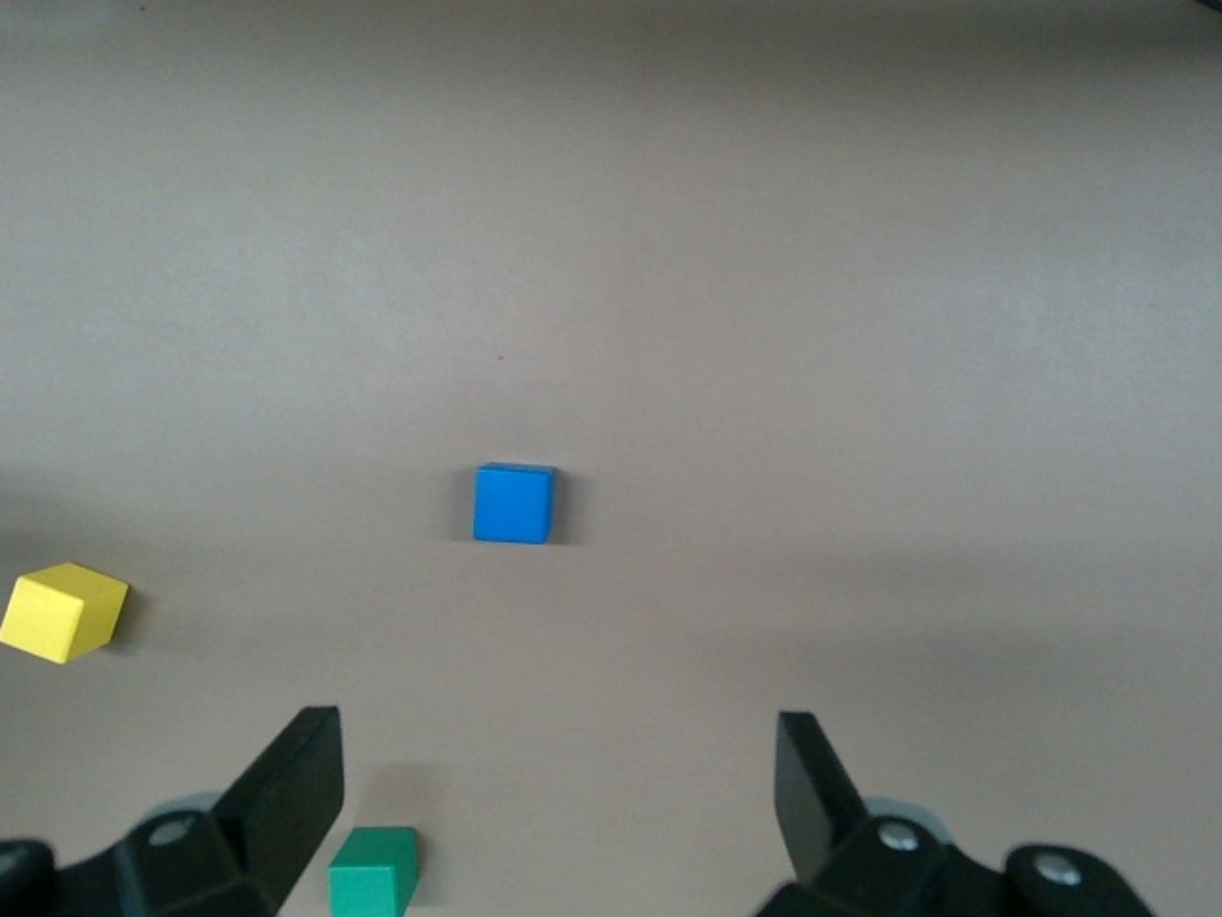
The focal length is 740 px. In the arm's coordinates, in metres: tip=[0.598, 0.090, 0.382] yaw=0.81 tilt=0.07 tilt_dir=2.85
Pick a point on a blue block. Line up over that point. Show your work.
Blue block: pixel (510, 491)
Spot straight below the gripper: (613, 513)
Error right in the picture: about -0.067 m
Error up in the picture: about 0.022 m
Picture right, in the arm's axes = (cos(yaw), sin(yaw)) = (cos(0.81), sin(0.81)) = (0.689, 0.724)
Picture up, in the arm's axes = (-sin(yaw), cos(yaw)) = (-0.724, 0.689)
Move = error right * picture right + error up * picture up = -0.067 * (0.689, 0.724) + 0.022 * (-0.724, 0.689) = (-0.062, -0.033) m
Goal = tip + move = (0.598, 0.090) + (-0.062, -0.033) = (0.536, 0.057) m
Distance to move = sqrt((-0.062)^2 + (-0.033)^2) = 0.070 m
Lined up to begin with (within 0.02 m)? 0.070 >= 0.02, so no
